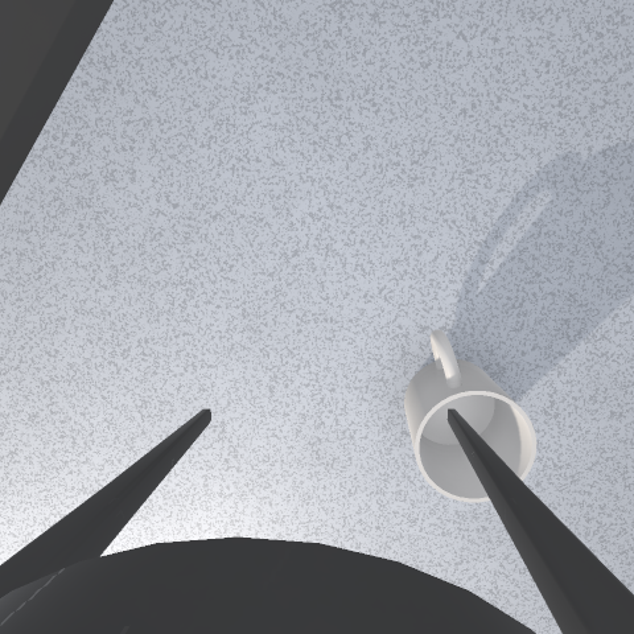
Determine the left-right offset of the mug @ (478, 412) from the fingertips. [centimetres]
12.0 centimetres to the right
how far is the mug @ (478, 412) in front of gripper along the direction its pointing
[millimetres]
163 millimetres
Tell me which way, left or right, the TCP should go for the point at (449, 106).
Right
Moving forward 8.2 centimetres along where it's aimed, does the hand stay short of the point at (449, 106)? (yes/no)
Yes
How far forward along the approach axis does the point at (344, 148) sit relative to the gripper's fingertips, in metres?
0.176 metres
